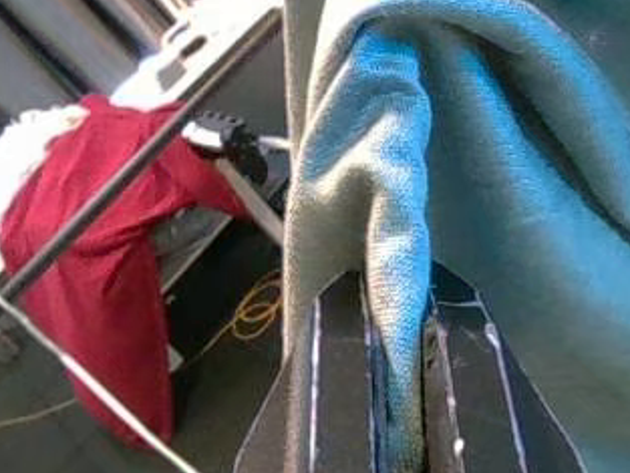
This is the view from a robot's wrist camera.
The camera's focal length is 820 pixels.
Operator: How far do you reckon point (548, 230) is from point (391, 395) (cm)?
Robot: Roughly 4 cm in a straight line.
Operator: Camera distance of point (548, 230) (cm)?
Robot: 11 cm or so.
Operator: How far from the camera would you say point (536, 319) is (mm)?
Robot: Around 119 mm.
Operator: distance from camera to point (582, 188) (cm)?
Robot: 12 cm from the camera.
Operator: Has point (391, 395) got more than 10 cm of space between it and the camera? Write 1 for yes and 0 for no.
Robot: 0
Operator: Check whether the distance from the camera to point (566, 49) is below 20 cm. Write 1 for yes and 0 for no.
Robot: 1
